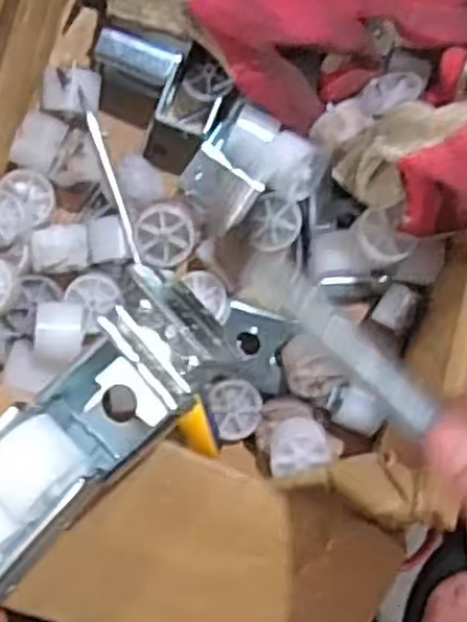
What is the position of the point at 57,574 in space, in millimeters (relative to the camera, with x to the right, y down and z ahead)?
(-93, 140, 432)

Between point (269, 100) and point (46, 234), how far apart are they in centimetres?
15.3

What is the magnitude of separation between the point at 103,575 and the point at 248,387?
0.13 m

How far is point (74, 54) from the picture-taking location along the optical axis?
1.625 feet

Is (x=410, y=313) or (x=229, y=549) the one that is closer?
(x=229, y=549)

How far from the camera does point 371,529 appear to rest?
40.5 centimetres

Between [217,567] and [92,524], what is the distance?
6.9 cm

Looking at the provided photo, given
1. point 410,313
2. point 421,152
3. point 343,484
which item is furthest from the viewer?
point 410,313

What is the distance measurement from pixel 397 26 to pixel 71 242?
0.23 meters

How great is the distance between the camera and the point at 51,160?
47.2 cm

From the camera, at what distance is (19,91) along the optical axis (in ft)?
1.55

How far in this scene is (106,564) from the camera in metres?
0.43

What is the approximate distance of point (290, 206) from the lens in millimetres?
486

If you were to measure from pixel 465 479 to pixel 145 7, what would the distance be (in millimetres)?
313

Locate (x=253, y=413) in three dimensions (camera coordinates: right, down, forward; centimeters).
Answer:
(1.2, 6.1, 48.6)

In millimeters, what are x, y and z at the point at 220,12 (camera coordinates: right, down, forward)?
(-7, -164, 432)

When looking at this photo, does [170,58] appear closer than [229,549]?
No

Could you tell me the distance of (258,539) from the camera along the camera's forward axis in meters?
0.41

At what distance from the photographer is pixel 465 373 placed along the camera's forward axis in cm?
39.2

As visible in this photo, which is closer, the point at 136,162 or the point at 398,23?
the point at 398,23

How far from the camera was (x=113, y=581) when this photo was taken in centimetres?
43.5

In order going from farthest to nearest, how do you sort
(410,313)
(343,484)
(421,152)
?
(410,313) > (343,484) > (421,152)

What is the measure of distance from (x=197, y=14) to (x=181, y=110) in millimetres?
79
